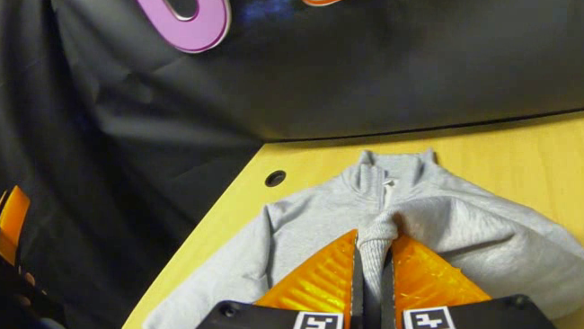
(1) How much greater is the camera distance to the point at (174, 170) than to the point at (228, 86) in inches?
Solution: ~9.5 in
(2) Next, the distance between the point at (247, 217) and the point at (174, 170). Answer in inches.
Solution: ~14.5 in
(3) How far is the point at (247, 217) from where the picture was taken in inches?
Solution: ~23.6 in
